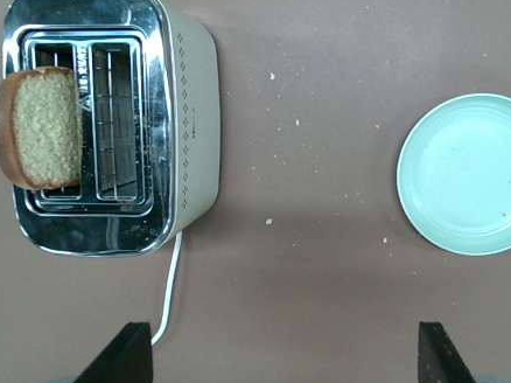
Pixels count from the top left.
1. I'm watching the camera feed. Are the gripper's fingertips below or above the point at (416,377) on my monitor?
above
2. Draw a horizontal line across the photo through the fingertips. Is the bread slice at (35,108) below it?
no
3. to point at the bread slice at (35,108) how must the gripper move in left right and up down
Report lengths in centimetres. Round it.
22 cm to the left, 9 cm up
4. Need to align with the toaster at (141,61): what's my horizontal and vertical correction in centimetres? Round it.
14 cm to the left, 13 cm up
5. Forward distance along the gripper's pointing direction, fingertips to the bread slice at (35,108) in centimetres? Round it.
22 cm
